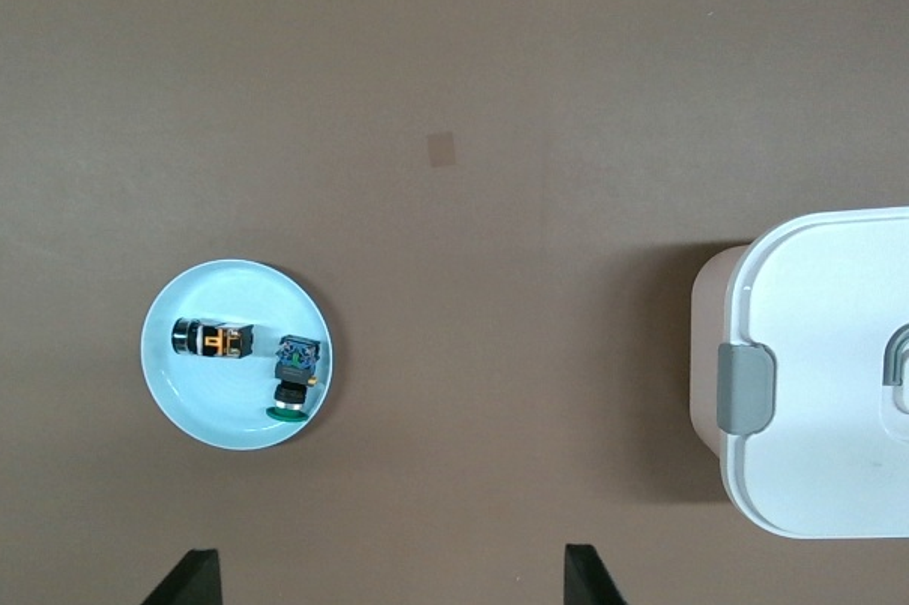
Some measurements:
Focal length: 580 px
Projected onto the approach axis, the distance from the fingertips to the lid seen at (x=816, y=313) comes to 23.6 centimeters.
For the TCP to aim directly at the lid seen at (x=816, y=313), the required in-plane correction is 27.2 centimeters to the right and 5.9 centimeters up.
